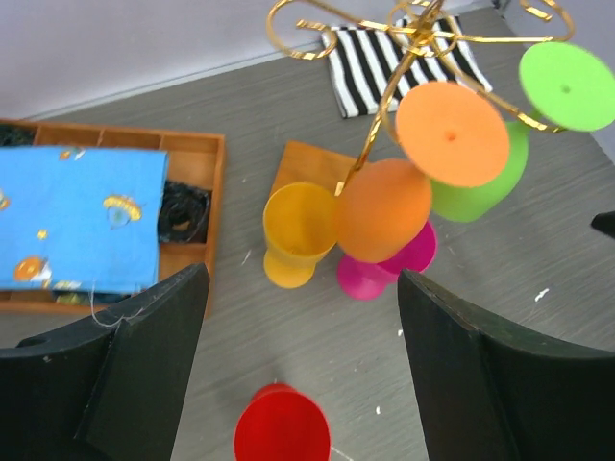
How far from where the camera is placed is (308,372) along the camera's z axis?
0.49 metres

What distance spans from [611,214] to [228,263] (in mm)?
432

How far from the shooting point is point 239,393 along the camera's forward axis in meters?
0.48

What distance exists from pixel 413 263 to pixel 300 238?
146 millimetres

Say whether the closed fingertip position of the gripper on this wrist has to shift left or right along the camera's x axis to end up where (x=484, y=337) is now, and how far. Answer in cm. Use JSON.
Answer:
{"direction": "right", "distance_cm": 4.0}

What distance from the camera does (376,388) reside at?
19.53 inches

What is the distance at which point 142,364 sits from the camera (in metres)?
0.09

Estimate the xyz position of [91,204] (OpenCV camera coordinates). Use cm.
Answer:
(-26.9, -3.5, 46.4)

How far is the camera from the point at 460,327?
0.292ft

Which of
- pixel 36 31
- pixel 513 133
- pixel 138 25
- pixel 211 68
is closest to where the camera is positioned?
pixel 513 133

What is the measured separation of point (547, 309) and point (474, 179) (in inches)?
17.86

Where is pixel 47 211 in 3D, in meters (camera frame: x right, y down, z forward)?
(-0.320, -0.025, 0.457)

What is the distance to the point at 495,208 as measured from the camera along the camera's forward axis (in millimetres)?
613

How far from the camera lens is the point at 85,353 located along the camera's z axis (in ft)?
0.22

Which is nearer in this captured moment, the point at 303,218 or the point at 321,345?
the point at 303,218

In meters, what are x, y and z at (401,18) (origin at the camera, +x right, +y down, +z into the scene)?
(0.183, -0.420, 0.733)

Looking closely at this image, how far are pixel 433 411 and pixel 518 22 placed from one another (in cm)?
96.2

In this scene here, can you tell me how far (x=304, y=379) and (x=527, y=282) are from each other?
1.216 feet

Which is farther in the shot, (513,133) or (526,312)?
(526,312)

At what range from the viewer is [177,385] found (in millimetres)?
115

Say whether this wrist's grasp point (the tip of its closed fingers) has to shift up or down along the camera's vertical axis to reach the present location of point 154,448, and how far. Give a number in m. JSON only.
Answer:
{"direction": "down", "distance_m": 0.040}

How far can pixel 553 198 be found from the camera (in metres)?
0.63

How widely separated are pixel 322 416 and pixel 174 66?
1.916ft

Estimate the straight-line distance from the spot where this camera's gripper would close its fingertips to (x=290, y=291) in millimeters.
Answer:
386

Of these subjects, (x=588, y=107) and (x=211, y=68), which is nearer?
(x=588, y=107)

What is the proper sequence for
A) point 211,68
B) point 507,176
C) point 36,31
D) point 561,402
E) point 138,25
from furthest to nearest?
point 211,68 → point 138,25 → point 36,31 → point 507,176 → point 561,402

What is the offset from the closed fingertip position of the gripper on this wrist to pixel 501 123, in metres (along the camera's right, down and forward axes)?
(0.125, -0.086, 0.088)
